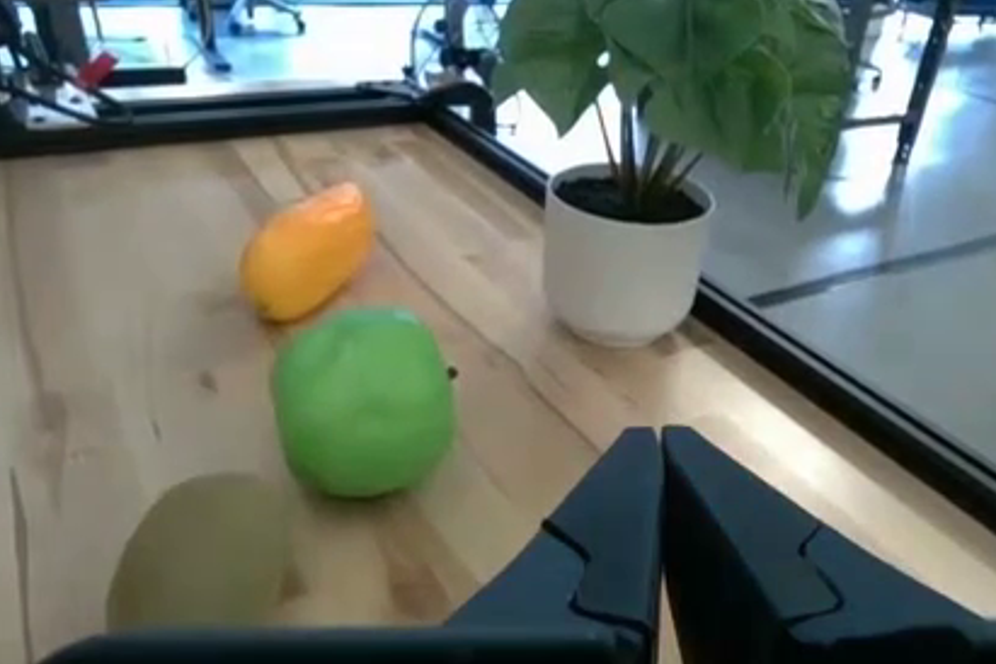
The green ball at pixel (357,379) lies, in relation to the potted plant, on the left side of it in the image.
If the robot picked up the small orange-yellow fruit at pixel (308,245), it would carry it to the potted plant by moving it to the right in the frame.
Pushing the green ball to the small orange-yellow fruit at pixel (308,245) moves it, in depth from the camera, farther
